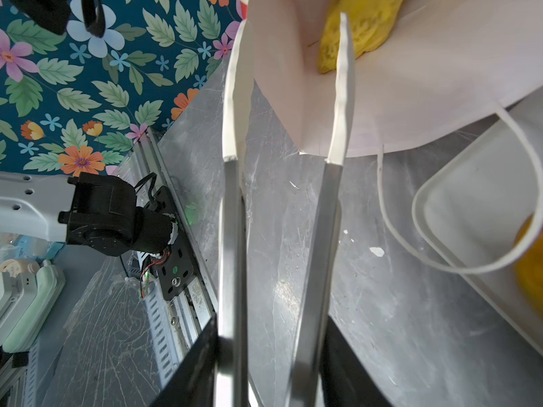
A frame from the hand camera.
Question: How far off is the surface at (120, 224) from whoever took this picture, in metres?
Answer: 0.285 m

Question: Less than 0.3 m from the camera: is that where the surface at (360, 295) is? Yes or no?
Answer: yes

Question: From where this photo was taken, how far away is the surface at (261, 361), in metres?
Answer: 0.259 m

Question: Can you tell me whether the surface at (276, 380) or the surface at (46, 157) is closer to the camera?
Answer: the surface at (276, 380)

